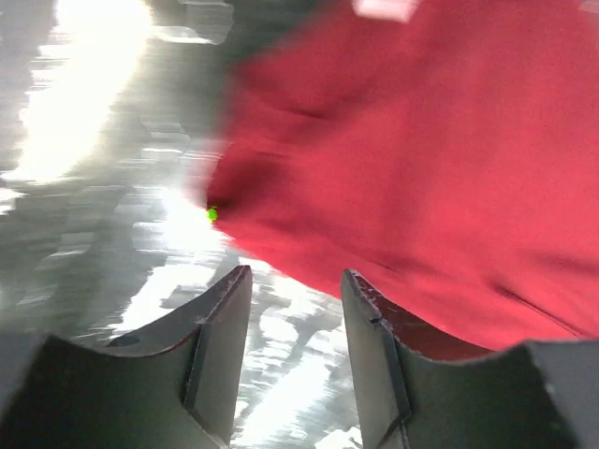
Compute the depth of the surface at [412, 185] in camera coordinates.
250 mm

what's the real distance the surface at [448, 102] to the surface at [51, 104]
222 mm

Can you tell how far the surface at [460, 50] is from the camera?
207 mm

please estimate depth for the surface at [245, 415]
351 mm

